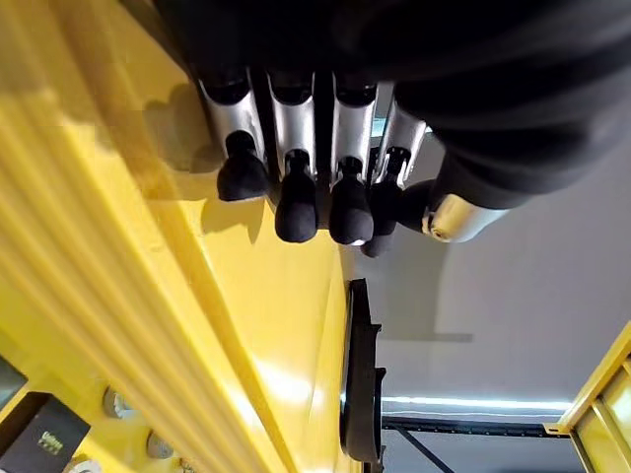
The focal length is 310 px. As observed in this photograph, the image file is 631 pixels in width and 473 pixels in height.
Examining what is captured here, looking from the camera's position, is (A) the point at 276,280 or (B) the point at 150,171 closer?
(B) the point at 150,171

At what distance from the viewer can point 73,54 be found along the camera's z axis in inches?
3.08

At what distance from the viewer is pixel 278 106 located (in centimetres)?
9.8

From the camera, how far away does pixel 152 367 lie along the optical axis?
0.13 m

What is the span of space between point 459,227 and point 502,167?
0.116ft

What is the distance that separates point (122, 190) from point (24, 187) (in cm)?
2.6

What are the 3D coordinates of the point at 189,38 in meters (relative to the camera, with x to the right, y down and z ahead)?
(-0.030, -0.050, 0.072)

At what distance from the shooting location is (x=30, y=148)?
0.266 feet

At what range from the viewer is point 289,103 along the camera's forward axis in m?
0.10

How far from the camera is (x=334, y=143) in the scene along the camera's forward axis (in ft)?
0.36

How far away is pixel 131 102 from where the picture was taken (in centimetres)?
8.8

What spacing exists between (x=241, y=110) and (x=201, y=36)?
0.03m

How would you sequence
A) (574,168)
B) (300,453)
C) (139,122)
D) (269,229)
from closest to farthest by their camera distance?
1. (574,168)
2. (139,122)
3. (269,229)
4. (300,453)

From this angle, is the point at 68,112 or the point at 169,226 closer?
the point at 68,112

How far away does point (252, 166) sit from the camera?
0.329ft

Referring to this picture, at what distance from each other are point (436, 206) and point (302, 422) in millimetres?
183

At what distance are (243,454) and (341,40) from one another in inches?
7.80

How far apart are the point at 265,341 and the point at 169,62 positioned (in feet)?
0.44

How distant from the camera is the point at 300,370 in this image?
0.23 metres

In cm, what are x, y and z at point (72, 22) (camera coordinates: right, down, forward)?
(-6.3, -5.9, 7.8)

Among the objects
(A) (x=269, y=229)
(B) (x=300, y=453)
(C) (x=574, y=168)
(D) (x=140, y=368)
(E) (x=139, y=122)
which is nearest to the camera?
(C) (x=574, y=168)

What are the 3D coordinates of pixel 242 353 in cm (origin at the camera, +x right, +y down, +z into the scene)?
(-3.8, 4.8, 14.8)
